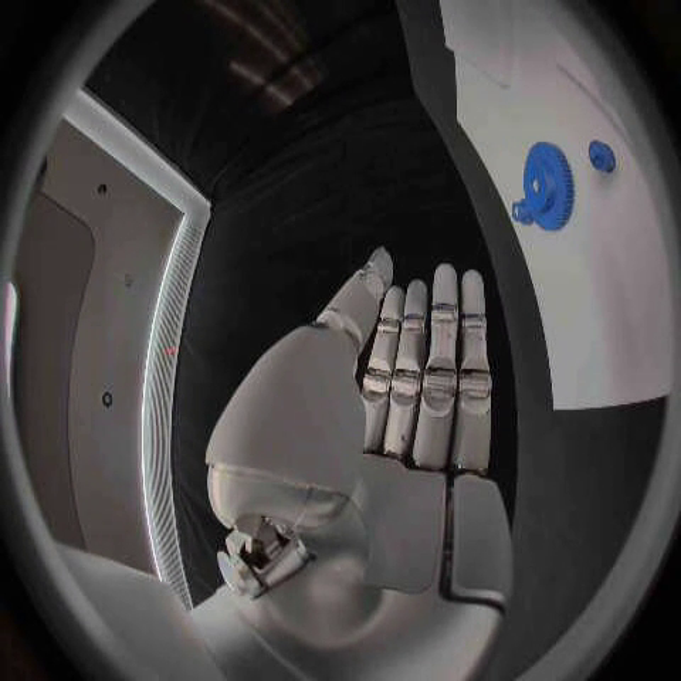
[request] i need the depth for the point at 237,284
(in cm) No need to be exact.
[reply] 88 cm
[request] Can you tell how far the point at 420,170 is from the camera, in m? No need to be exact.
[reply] 0.58 m
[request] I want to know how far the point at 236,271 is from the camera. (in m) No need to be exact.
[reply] 0.91 m
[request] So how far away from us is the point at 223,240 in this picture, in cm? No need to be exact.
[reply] 108 cm
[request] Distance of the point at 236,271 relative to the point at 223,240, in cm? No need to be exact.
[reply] 37 cm
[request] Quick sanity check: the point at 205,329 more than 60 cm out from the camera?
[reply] Yes
